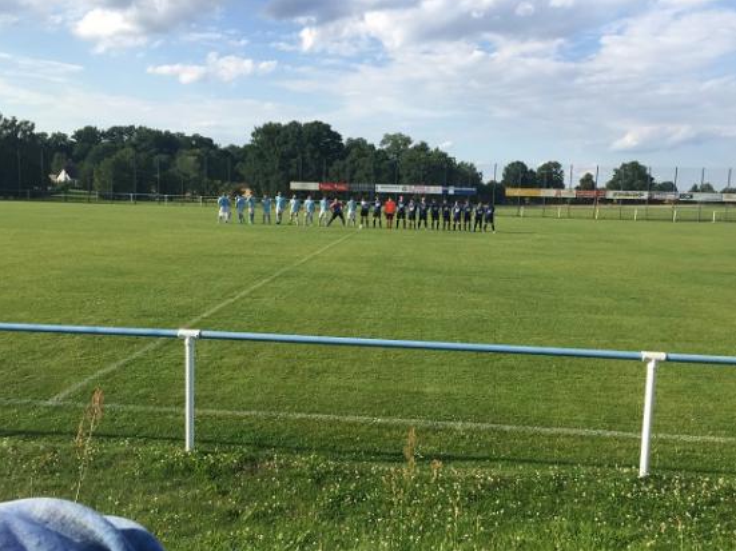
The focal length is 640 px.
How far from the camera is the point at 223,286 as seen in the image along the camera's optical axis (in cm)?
1358

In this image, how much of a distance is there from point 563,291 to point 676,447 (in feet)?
30.0

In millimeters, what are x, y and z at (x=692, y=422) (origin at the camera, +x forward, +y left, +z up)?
(6211, -3164, -1432)

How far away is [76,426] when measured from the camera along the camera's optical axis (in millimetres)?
5683

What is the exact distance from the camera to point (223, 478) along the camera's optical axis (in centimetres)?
470

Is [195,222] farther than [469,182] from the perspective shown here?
No

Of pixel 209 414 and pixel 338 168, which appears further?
pixel 338 168

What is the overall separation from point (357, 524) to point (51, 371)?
4.72 meters

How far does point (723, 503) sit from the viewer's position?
4404 millimetres

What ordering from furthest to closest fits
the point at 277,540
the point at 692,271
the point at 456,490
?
the point at 692,271 > the point at 456,490 > the point at 277,540

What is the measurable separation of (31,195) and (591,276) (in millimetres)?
72662

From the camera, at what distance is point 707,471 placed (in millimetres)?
5111

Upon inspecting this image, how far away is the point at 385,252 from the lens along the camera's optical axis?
71.7 ft

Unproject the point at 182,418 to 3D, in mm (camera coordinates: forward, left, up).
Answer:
(5942, 1713, -1319)

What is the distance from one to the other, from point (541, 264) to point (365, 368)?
13.4 meters

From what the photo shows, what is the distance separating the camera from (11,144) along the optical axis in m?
80.3

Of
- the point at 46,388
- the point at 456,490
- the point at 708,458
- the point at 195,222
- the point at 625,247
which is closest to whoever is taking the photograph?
the point at 456,490

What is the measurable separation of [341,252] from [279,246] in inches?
113

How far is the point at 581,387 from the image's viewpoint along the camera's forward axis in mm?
7222

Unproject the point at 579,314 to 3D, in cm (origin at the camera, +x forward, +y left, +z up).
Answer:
(1183, -391, -72)

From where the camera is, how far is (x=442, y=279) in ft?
51.7

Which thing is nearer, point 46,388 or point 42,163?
point 46,388

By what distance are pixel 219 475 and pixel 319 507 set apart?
90 centimetres
